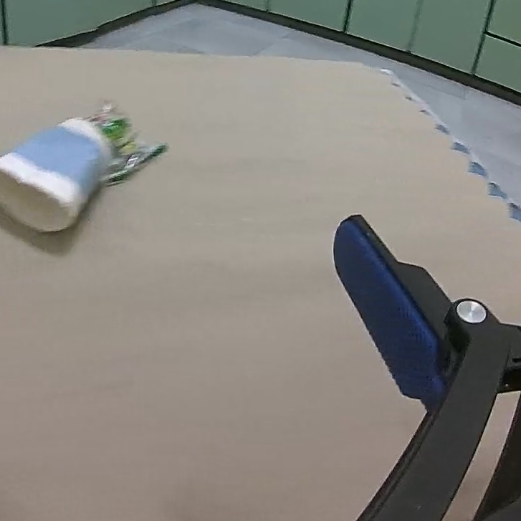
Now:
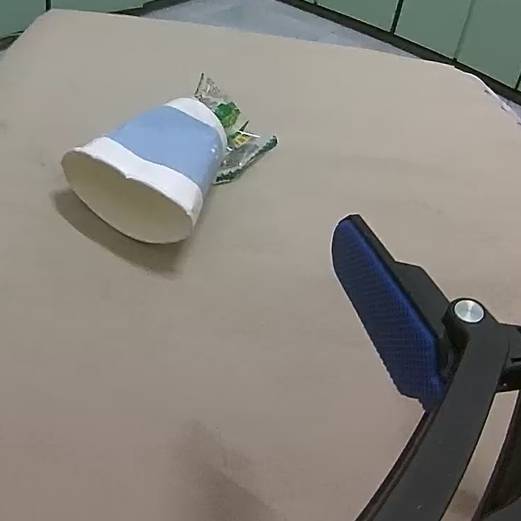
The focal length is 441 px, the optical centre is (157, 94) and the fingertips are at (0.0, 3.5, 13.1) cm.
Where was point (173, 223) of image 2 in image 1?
[57, 214]
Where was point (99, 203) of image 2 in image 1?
[9, 204]
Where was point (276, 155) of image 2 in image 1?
[166, 159]
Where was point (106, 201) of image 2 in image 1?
[13, 201]
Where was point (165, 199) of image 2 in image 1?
[49, 196]
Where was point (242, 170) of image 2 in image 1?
[131, 173]
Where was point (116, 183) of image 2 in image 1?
[16, 187]
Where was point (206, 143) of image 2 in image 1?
[87, 153]
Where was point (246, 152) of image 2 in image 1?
[133, 158]
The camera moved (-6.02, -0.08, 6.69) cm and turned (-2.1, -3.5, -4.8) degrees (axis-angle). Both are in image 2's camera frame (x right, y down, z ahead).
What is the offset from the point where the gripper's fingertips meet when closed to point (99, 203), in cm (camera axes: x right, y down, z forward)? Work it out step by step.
Match in image 1: (9, 204)
Lens distortion: too large to triangulate
Depth ≈ 23.3 cm
Right of the camera ≈ -3.2 cm
Down from the camera ≈ 6.0 cm
Offset = (right, down, depth) - fingertips = (-3.2, 6.0, 23.3) - (0.0, 3.5, 13.1) = (-3.2, 2.5, 10.2) cm
Is that point where the fingertips would close? no
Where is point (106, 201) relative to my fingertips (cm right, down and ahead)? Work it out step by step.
Match in image 1: (13, 201)
Lens distortion: too large to triangulate
Depth ≈ 22.9 cm
Right of the camera ≈ -2.7 cm
Down from the camera ≈ 5.7 cm
Offset = (right, down, depth) - fingertips = (-2.7, 5.7, 22.9) - (0.0, 3.5, 13.1) = (-2.7, 2.2, 9.8) cm
Is that point where the fingertips would close? no
